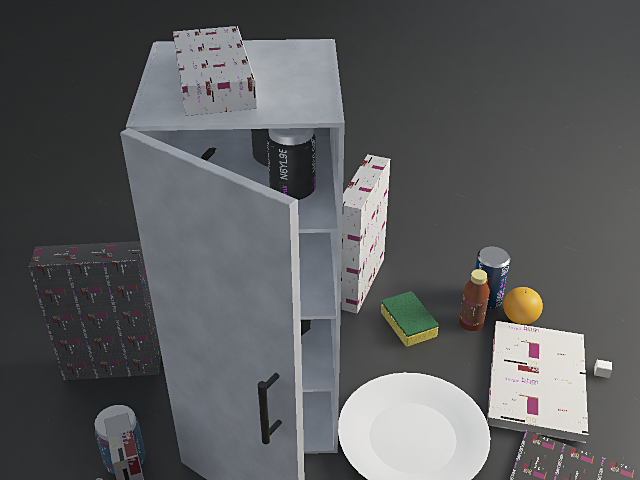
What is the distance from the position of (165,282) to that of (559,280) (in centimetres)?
98.1

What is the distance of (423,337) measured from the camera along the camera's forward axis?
1.530 m

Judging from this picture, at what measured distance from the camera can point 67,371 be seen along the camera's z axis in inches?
56.85

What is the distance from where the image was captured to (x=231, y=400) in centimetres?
108.9

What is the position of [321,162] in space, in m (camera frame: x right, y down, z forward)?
(0.002, -0.117, 1.156)

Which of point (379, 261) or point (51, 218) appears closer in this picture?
point (379, 261)

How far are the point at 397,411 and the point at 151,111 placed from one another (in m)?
0.735

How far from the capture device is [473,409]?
137.6 cm

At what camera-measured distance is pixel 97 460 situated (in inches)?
51.88

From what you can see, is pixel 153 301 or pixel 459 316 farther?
pixel 459 316

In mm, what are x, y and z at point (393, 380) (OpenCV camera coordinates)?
(137, 262, 1432)

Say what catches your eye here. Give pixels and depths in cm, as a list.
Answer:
- bottle (474, 302): 151.3 cm
- plate (413, 430): 136.2 cm

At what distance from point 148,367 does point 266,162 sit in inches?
21.18

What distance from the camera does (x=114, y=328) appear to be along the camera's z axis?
4.547 feet

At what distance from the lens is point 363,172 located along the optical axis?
1.533 metres

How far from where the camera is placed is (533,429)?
1.357 metres

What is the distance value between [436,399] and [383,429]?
0.119m

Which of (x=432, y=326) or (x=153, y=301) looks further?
(x=432, y=326)
